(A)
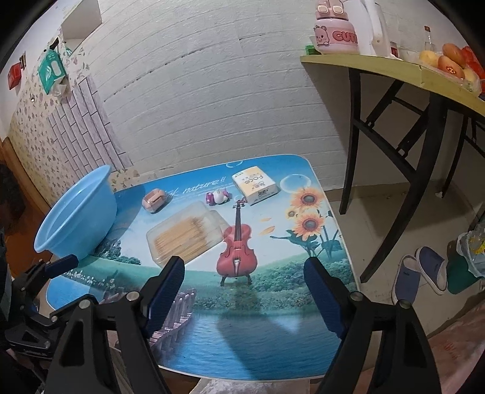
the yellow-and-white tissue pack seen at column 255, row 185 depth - 26.3 centimeters
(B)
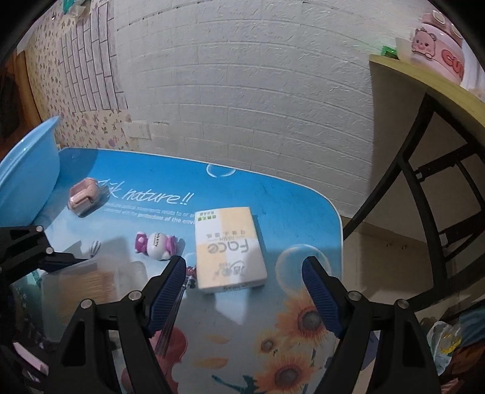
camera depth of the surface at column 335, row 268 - 14.3 centimeters
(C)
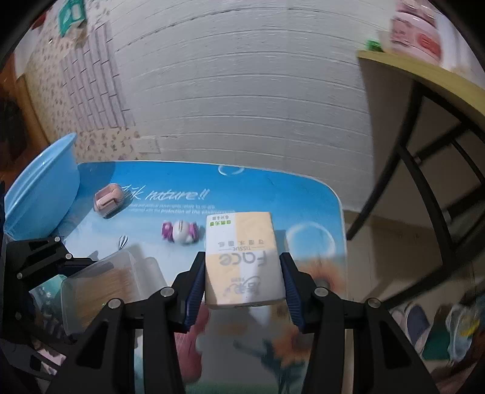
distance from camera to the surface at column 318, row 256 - 15.5 centimeters
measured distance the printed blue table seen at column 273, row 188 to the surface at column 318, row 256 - 9.8 centimeters
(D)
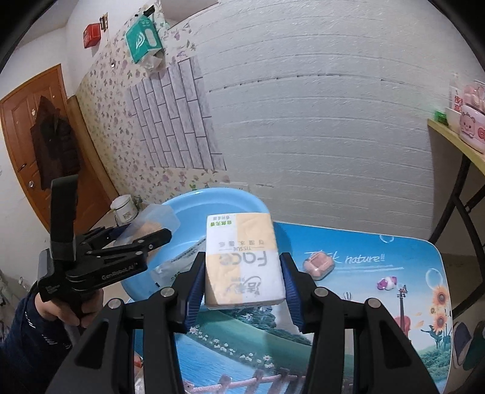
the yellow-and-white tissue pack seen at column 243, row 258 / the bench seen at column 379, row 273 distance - 27.7 centimeters
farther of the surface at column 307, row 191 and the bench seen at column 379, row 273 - the surface at column 307, row 191
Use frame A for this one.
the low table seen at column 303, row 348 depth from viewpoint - 11.8 centimeters
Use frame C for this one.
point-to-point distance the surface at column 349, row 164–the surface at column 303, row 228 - 57.5 centimeters
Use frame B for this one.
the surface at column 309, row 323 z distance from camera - 11.3 centimeters
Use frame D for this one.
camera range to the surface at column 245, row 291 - 9.7 centimeters
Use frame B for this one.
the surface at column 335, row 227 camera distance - 17.1 centimeters
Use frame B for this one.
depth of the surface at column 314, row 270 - 9.4 centimeters
